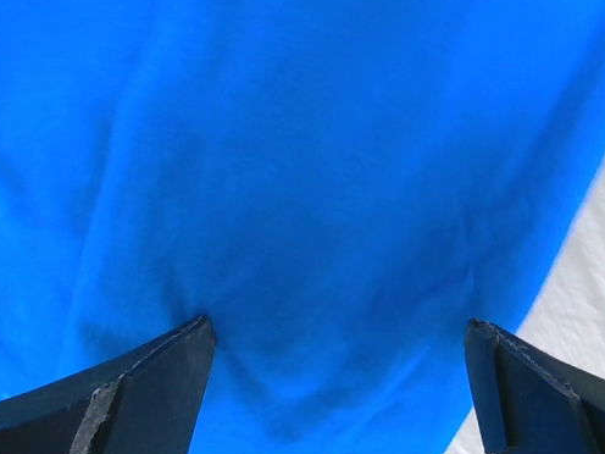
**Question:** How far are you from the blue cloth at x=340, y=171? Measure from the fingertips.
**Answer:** roughly 1.9 inches

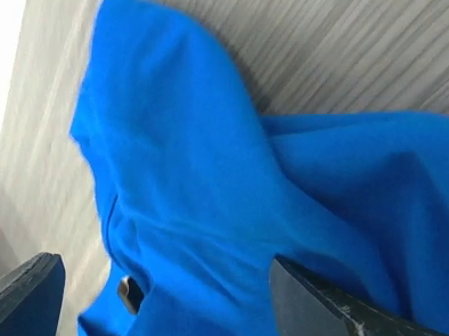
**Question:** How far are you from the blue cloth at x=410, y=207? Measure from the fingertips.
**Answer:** roughly 3.0 inches

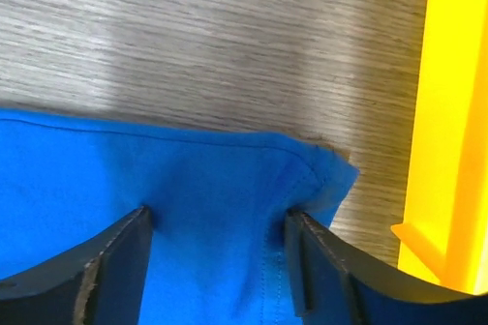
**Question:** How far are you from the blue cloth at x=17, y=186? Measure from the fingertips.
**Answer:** roughly 3.0 inches

